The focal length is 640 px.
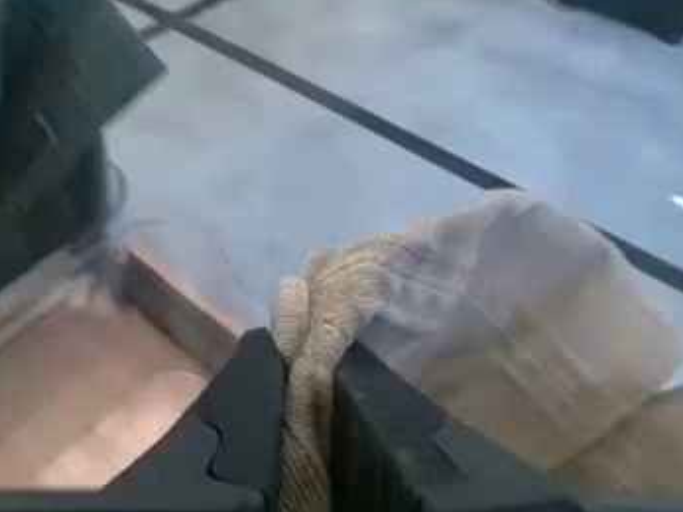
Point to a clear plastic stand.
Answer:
(26, 390)

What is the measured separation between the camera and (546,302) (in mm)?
171

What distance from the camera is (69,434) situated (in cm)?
31.1

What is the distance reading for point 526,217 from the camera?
0.508ft

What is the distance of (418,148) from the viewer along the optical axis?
73.16 inches

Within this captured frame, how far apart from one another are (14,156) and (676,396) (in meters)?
0.250

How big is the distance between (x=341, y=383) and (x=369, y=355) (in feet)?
0.036

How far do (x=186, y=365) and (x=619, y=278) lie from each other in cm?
23.7

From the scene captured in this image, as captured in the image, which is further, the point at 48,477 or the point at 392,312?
the point at 48,477

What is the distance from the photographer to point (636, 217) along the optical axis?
5.852ft

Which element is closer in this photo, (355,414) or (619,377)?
(355,414)

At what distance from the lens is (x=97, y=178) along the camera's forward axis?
279 millimetres

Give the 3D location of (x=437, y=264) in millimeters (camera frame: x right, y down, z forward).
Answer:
(19, 2, 138)

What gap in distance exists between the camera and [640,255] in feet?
5.569

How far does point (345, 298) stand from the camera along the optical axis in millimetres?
112

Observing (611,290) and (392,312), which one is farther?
(611,290)

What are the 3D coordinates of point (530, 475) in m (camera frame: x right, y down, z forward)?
(0.018, 0.022, 0.067)
